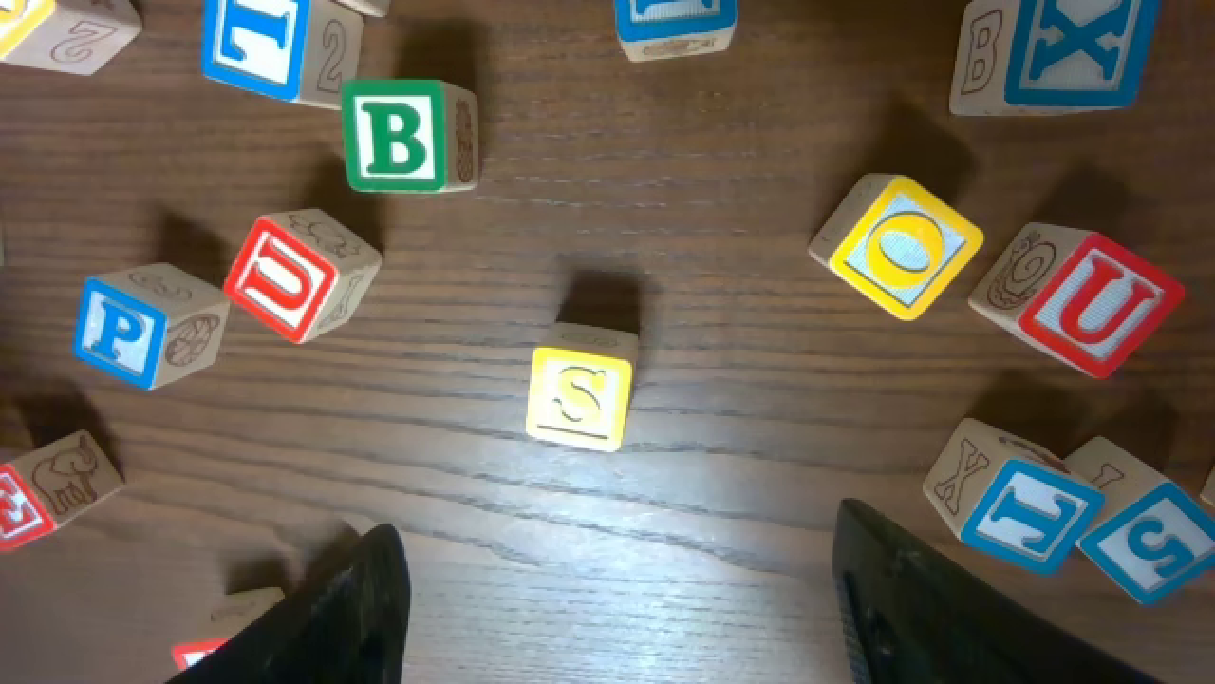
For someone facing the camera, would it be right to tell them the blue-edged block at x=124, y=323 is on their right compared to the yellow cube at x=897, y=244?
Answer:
yes
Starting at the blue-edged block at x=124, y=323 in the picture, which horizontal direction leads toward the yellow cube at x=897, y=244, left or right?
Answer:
right
